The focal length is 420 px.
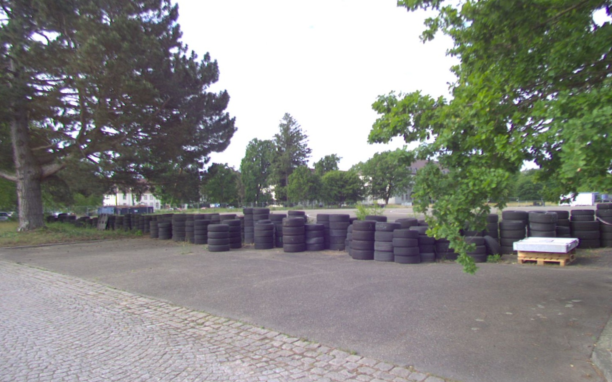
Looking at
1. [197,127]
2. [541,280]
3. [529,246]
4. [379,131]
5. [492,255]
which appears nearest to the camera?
[379,131]

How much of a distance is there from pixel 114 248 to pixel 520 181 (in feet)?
56.5

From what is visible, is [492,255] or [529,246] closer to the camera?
[529,246]

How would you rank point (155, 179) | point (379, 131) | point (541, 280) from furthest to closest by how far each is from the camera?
point (155, 179), point (541, 280), point (379, 131)

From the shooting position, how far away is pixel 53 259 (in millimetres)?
14146

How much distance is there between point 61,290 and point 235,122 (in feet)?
50.1

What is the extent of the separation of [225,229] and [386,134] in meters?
8.75

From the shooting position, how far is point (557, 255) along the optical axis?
30.7 ft

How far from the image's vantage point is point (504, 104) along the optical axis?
4.27 metres

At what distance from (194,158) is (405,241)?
13.6 m

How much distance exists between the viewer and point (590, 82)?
457 cm

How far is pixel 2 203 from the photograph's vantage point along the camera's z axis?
32.3 metres

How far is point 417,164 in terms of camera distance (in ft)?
14.0

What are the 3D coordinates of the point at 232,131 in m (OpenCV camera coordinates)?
(-3.91, -3.12, 23.10)

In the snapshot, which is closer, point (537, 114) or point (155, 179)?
point (537, 114)

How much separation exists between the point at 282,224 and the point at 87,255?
7058 millimetres

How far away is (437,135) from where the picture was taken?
5.55 metres

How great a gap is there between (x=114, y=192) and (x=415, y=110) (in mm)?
25799

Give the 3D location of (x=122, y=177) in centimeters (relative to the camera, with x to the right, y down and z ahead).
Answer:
(-1112, -78, 2621)

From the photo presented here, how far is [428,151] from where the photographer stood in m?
4.43

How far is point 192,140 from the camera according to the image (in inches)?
739

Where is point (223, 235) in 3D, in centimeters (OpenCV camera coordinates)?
(-258, 136, 1328)

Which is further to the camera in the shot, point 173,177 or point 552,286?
point 173,177
